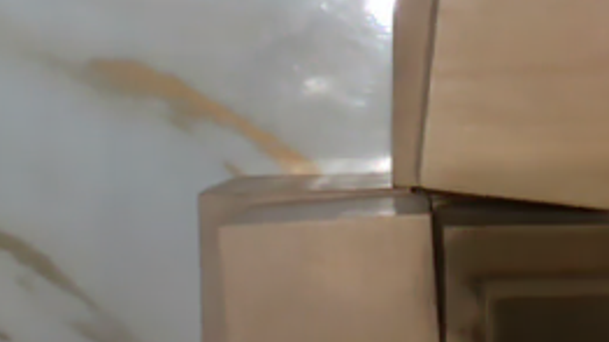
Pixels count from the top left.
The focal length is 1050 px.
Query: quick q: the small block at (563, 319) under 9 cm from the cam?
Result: No
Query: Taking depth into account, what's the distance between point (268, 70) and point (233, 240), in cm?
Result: Just about 11.6 cm.
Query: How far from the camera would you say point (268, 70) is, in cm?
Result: About 34.4 cm from the camera.
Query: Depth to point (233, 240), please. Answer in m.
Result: 0.238 m, roughly.
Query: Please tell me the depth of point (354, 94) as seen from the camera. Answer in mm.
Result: About 342 mm.
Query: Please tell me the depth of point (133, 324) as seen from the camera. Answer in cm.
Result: Its depth is about 35.4 cm.
